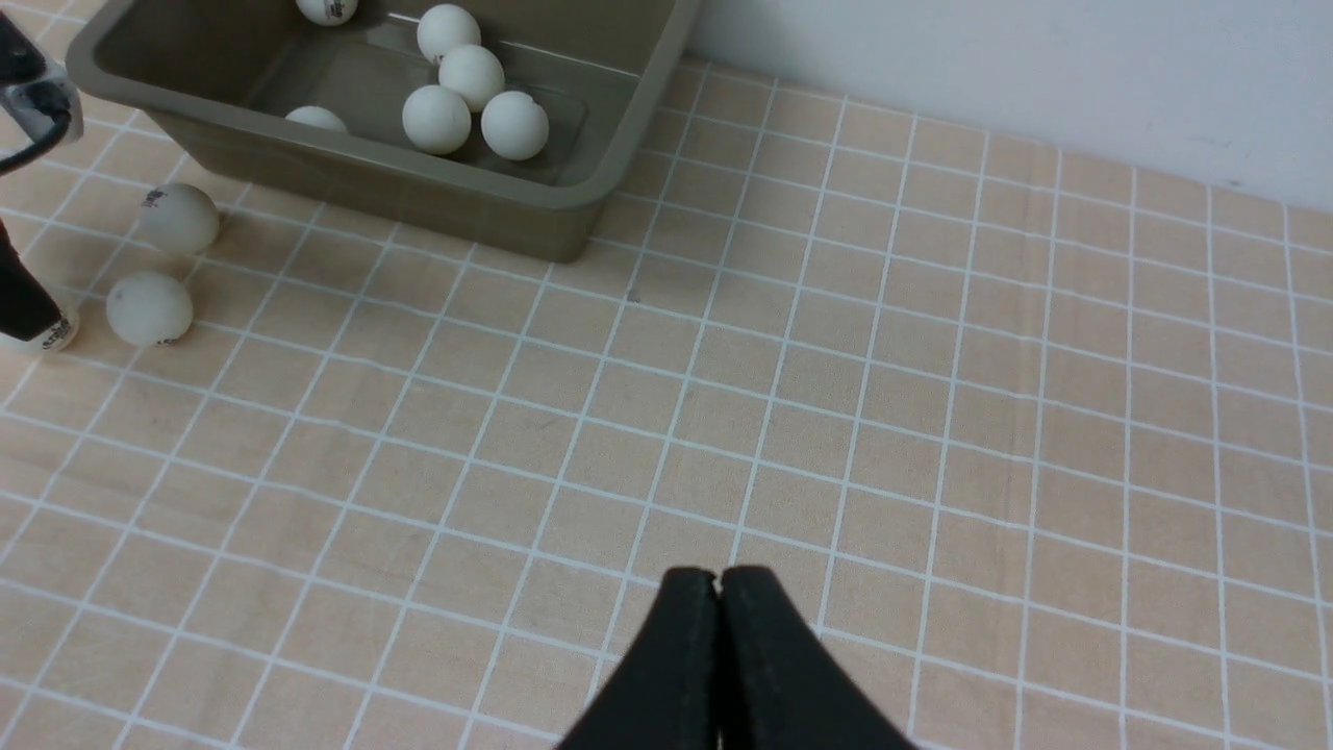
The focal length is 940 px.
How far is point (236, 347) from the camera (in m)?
0.513
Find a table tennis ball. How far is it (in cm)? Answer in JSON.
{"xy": [150, 308], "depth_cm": 48.2}
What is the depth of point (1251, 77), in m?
0.547
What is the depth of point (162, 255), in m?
0.541
